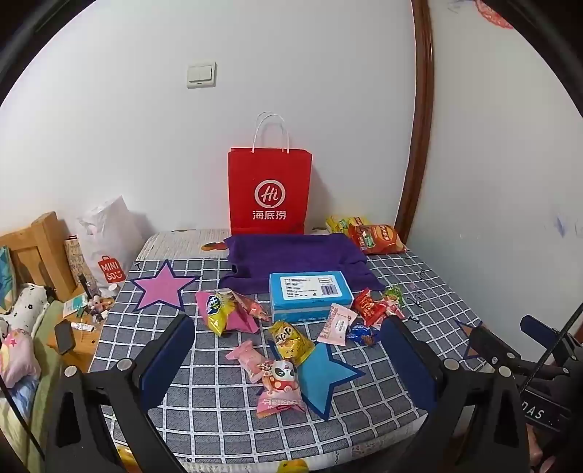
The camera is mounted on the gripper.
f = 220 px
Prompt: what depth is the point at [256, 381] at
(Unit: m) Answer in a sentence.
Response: Along the camera's viewing axis, the point at [256, 381] is 0.296 meters out.

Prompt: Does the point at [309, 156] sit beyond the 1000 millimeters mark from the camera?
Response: No

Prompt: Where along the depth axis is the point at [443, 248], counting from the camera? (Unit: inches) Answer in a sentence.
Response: In this image, the depth of the point at [443, 248] is roughly 27.2 inches.

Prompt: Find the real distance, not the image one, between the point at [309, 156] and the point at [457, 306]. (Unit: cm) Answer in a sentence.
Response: The vector from the point at [309, 156] to the point at [457, 306] has a length of 58.2 centimeters.

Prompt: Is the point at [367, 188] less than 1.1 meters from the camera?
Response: Yes

